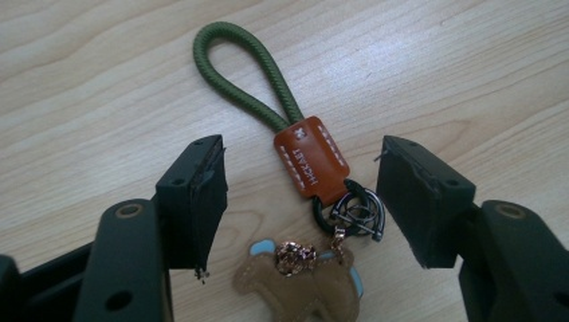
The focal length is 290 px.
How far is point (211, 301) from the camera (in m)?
0.137
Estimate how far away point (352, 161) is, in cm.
14.6
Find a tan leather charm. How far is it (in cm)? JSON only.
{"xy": [322, 290], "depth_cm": 12.8}
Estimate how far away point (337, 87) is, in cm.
14.9
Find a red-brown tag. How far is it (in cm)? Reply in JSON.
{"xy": [305, 145], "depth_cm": 13.4}
